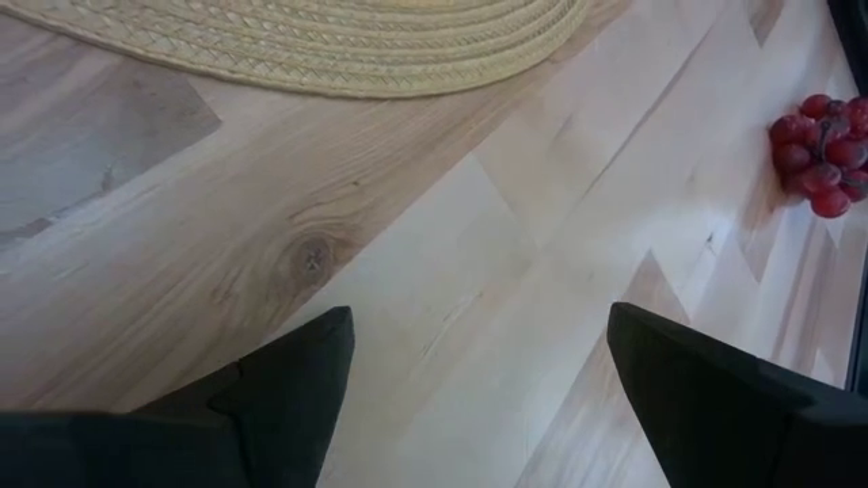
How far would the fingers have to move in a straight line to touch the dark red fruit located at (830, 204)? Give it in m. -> 0.300 m
